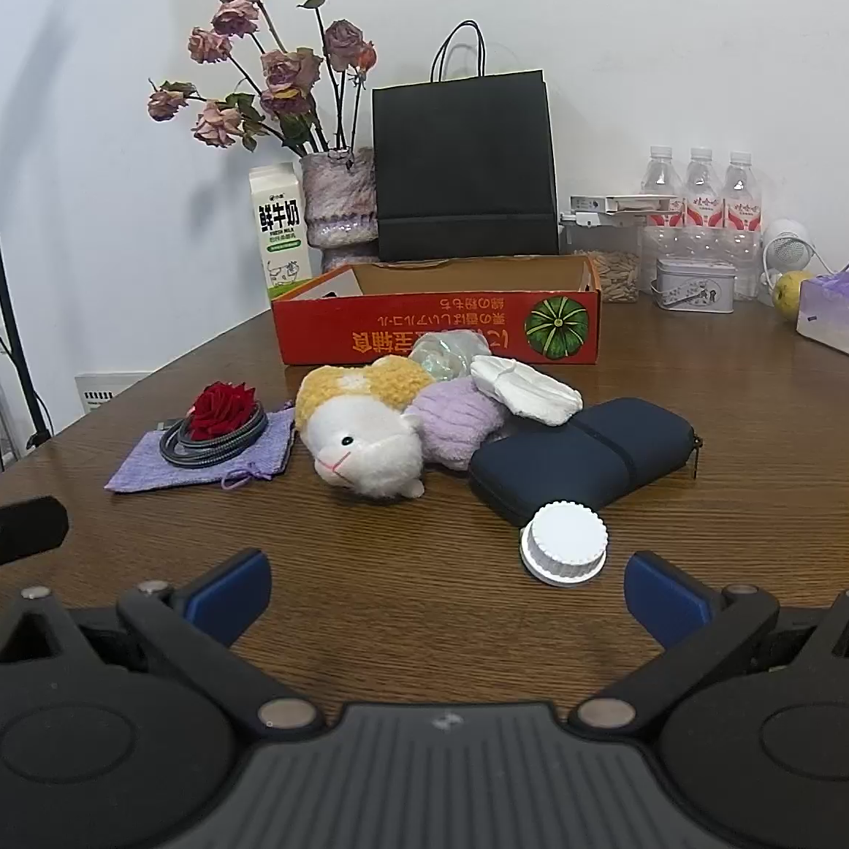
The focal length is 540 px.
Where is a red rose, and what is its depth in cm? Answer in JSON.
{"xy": [221, 408], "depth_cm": 37.7}
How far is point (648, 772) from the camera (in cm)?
4.5
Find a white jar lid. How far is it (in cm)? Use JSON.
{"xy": [564, 541], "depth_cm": 23.5}
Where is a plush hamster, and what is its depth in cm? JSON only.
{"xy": [367, 432], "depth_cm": 29.5}
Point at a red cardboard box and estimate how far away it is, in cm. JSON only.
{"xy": [375, 319], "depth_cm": 51.1}
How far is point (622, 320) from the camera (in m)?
0.624
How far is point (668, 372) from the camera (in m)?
0.466
